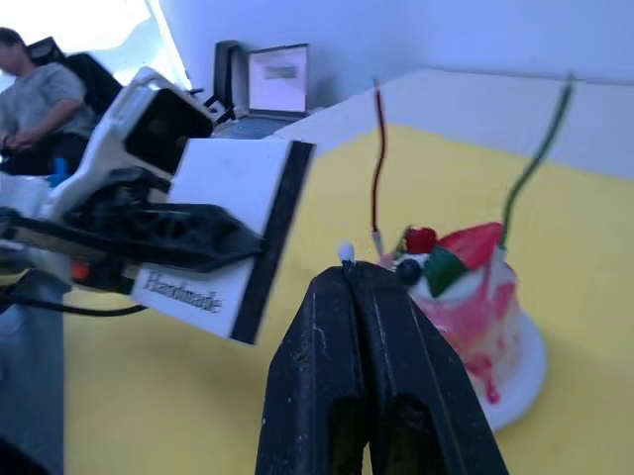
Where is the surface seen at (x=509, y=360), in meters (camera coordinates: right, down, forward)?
(0.110, 0.073, 0.223)

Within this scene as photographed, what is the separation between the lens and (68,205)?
0.185 metres

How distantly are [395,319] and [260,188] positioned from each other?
84 mm

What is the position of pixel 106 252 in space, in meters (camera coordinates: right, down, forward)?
(-0.091, 0.008, 0.166)

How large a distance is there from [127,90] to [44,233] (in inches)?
3.41

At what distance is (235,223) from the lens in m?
0.136

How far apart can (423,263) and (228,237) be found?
108 millimetres

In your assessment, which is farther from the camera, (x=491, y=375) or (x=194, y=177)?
(x=491, y=375)

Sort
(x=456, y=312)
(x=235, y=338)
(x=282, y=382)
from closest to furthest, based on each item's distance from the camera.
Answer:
1. (x=282, y=382)
2. (x=235, y=338)
3. (x=456, y=312)

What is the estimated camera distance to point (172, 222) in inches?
5.93

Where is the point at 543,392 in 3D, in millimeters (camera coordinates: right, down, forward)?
(132, 93, 226)

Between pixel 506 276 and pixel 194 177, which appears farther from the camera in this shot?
pixel 506 276

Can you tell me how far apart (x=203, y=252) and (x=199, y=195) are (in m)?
0.028

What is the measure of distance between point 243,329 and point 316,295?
0.068 m

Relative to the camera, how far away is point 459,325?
0.192m

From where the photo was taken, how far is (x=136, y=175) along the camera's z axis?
6.85 inches

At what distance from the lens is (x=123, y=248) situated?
16.4cm

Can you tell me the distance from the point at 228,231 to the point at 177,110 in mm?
104

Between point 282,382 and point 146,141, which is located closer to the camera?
point 282,382

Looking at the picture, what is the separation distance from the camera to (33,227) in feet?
0.498

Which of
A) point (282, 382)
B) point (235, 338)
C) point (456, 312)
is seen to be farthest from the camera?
point (456, 312)

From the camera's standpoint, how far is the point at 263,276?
136 mm

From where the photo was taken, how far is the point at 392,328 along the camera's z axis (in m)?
0.068
